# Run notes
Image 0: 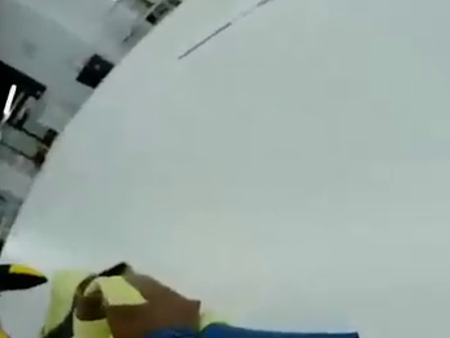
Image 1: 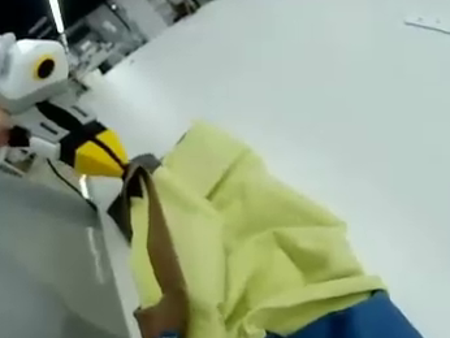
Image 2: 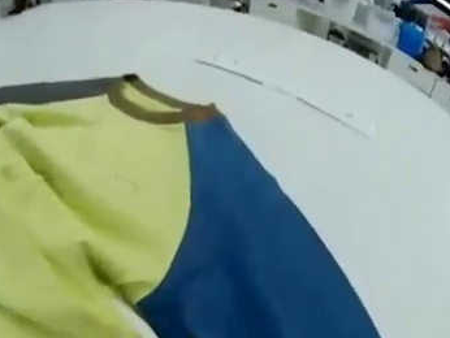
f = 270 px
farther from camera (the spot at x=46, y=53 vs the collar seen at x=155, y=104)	The spot at x=46, y=53.
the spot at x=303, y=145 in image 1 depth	25.4 centimeters.
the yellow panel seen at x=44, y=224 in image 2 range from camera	14.4 centimeters.
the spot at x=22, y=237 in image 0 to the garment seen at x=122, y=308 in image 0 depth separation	66.4 centimeters.
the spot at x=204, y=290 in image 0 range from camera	15.3 centimeters.
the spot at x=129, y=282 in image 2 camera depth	13.6 centimeters.
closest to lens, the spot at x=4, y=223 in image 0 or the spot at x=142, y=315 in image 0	The spot at x=142, y=315 in image 0.
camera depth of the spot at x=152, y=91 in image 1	64.3 centimeters.
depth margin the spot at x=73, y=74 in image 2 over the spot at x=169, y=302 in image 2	22.4 centimeters.
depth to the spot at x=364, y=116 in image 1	24.3 centimeters.
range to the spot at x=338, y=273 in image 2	17.6 centimeters.
